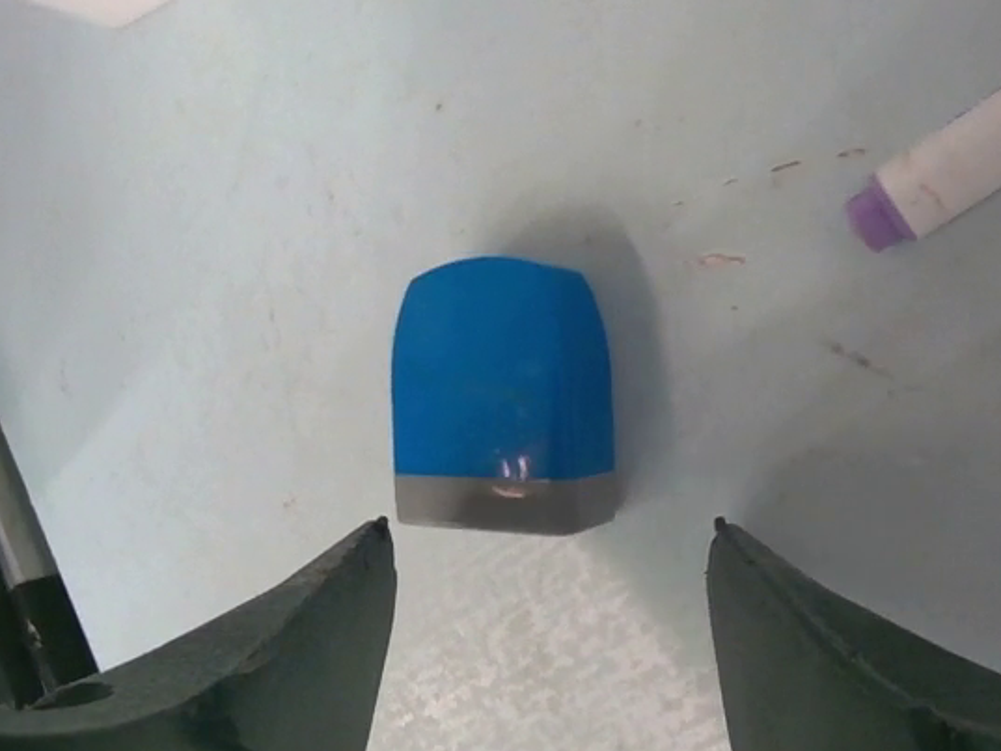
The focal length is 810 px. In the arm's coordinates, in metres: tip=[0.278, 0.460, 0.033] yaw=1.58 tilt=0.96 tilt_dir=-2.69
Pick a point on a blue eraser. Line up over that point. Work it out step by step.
Blue eraser: at (502, 382)
Going straight down, the gripper lands at: (553, 537)
Gap right in the image ≈ -0.009 m
Gap up in the image ≈ 0.028 m
Image right, in the arm's axes = (cos(yaw), sin(yaw)) = (cos(1.58), sin(1.58)) = (-0.009, 1.000)
Image up, in the arm's axes = (-sin(yaw), cos(yaw)) = (-1.000, -0.009)
Move = gap right × image right + gap up × image up = -0.009 × (-0.009, 1.000) + 0.028 × (-1.000, -0.009) = (-0.028, -0.009) m
Target = tip + move = (0.278, 0.460) + (-0.028, -0.009) = (0.250, 0.451) m
Length of the move = √((-0.028)² + (-0.009)²) = 0.029 m
Lined up before moving (within 0.02 m)? 0.029 ≥ 0.02, so no
